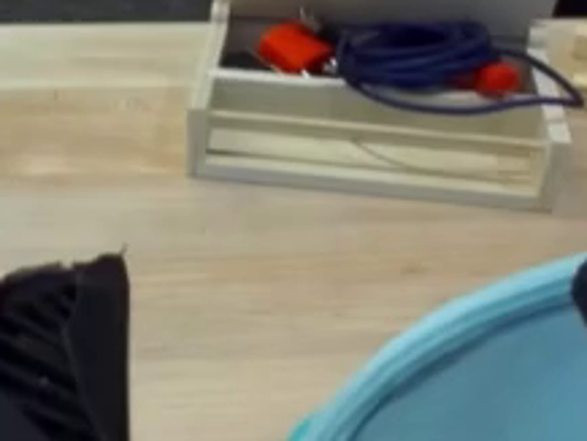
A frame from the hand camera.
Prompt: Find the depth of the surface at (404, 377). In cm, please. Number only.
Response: 30

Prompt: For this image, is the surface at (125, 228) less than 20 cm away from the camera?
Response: no

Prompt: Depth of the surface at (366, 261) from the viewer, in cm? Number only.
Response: 47

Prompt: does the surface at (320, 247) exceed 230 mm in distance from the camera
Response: yes

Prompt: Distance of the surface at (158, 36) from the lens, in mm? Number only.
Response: 636

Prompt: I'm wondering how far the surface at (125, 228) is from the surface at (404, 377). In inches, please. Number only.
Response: 8

